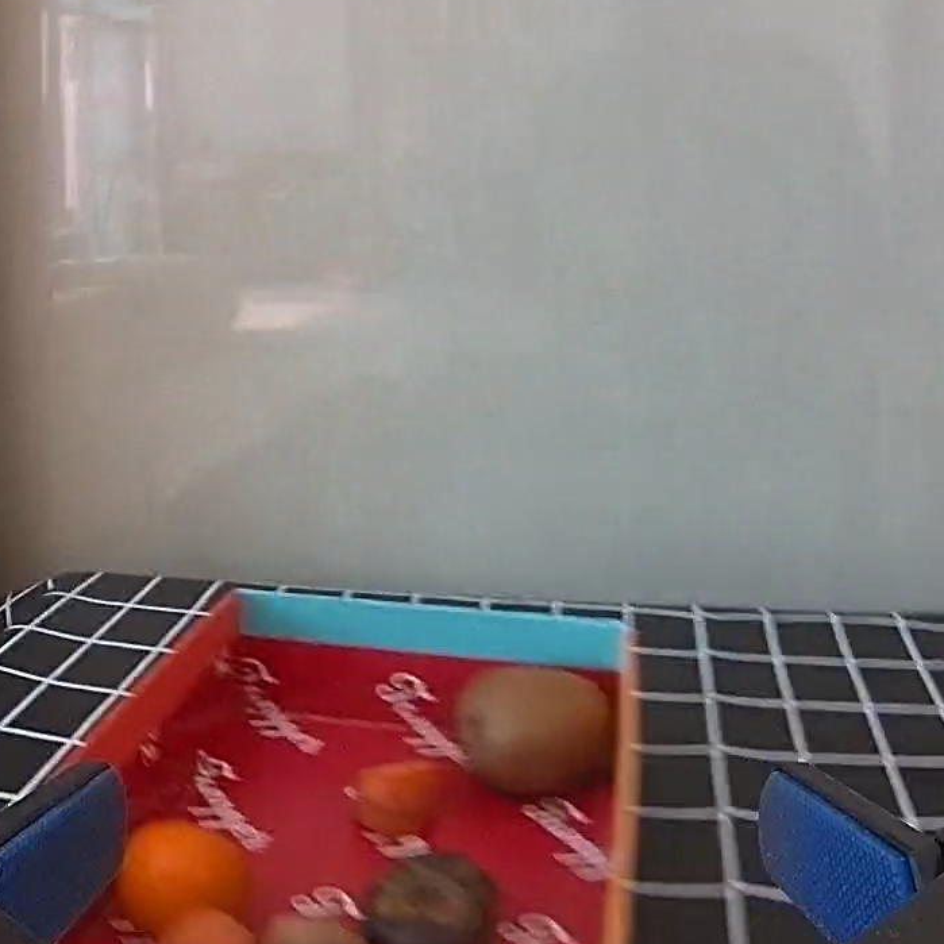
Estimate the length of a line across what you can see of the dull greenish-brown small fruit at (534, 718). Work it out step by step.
Actual size: about 4.9 cm
Opposite edges: (534, 667), (534, 797)
Apparent size = 797 - 667 = 130 px
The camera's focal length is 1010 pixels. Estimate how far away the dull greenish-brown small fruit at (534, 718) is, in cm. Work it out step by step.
Depth = focal length * actual size / apparent size = 1010 * 4.9 / 130 = 38.1 cm
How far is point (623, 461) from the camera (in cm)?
58.4
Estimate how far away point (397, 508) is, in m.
0.614
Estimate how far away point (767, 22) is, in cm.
49.2
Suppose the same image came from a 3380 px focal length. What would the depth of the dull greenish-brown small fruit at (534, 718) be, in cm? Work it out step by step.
Depth = focal length * actual size / apparent size = 3380 * 4.9 / 130 = 127.4 cm
